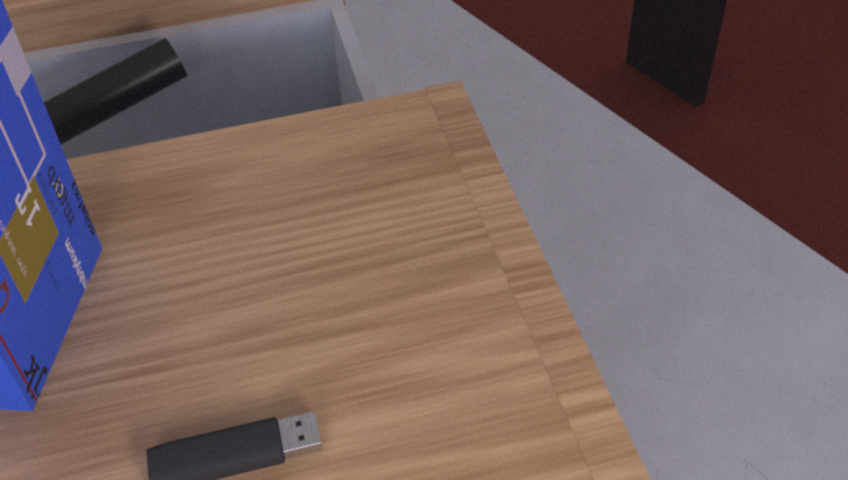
Q: Depth-wise, the plug at (235, 449) or the spot at (341, 78): which comes first? Tell me briefly.
A: The plug at (235, 449) is closer.
Q: The spot at (318, 432) or the spot at (626, 106), which one's closer? Tell me briefly.
A: It's the spot at (318, 432).
Q: What's the straight distance from the spot at (667, 440) over to the plug at (235, 449)? Tell me briefly.
A: Approximately 48.0 cm.
